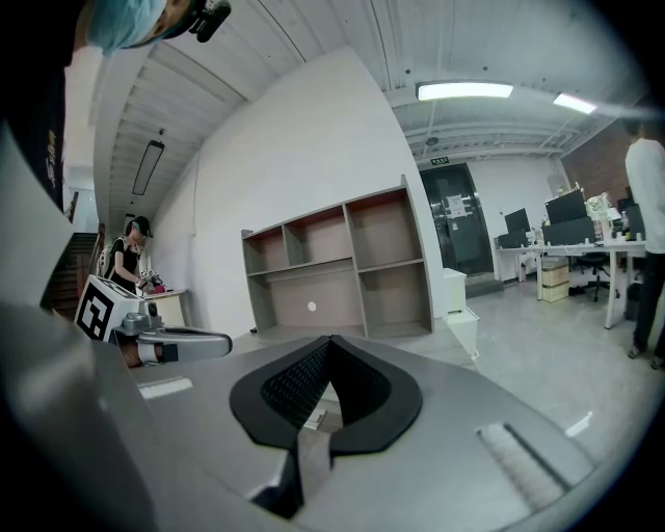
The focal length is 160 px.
The spot at column 258, row 157 is how far from the spot at column 381, row 225, in m? Digits only.
=> 0.99
Checking: how far is the spot at column 455, row 200 from my camera right now, in m? Digits only.
=> 2.51
I need to know: is the spot at column 458, row 245 nearer the camera than the spot at column 258, row 157 is? Reply YES or NO.
=> NO
What's the distance from my viewpoint to the spot at column 447, row 224, in m? Digits only.
=> 2.62
